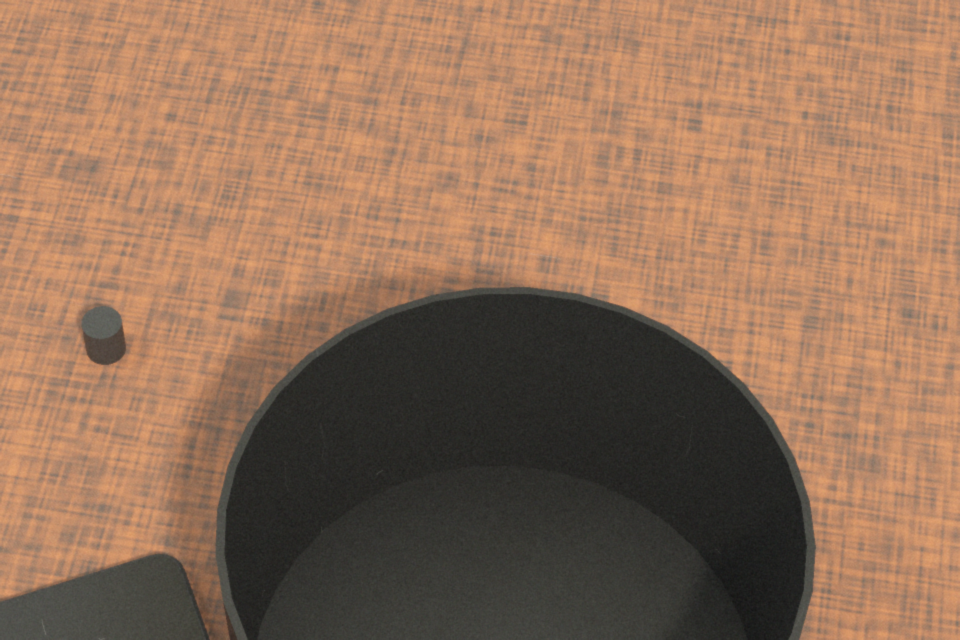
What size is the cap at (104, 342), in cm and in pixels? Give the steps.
Actual span ≈ 2.4 cm
Endpoints: (98, 307), (109, 364)
Span in the image = √((109 - 98)² + (364 - 307)²) = 58 px
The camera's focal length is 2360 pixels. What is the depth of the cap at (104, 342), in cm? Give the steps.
Distance = focal length · actual span / span in the image = 2360 · 2.4 / 58 = 97.7 cm
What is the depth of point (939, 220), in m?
1.01
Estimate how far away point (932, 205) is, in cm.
102.0
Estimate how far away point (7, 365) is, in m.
0.96
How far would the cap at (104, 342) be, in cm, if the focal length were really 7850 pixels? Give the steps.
Distance = focal length · actual span / span in the image = 7850 · 2.4 / 58 = 324.8 cm
